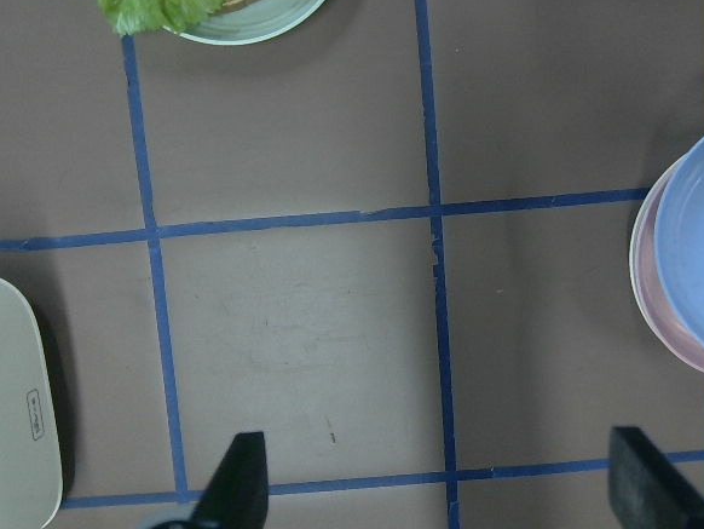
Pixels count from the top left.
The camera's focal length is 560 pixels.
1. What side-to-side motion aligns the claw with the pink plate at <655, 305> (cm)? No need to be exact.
21 cm right, roughly.
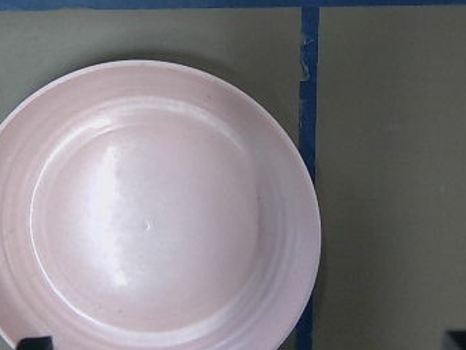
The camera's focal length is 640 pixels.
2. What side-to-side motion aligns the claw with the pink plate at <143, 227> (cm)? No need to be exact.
4 cm left, roughly.
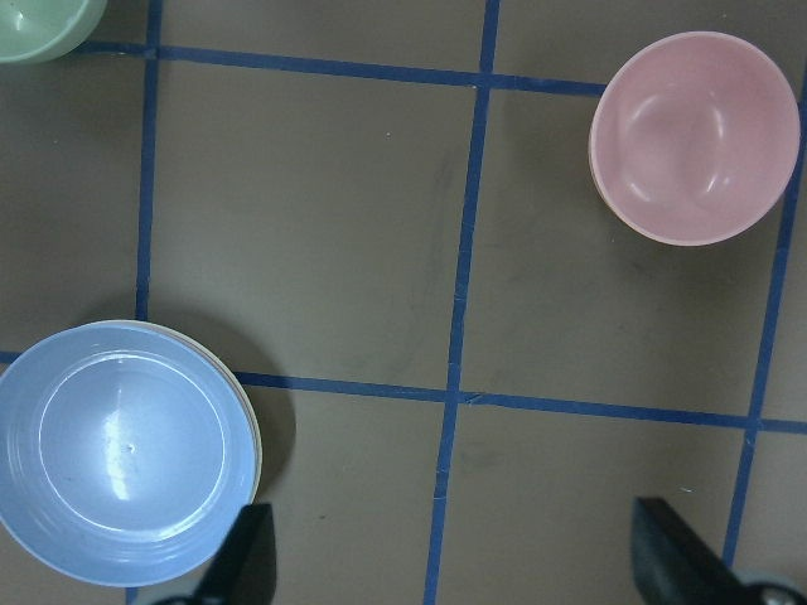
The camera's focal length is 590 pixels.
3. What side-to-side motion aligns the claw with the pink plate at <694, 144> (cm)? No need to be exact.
20 cm right, roughly.
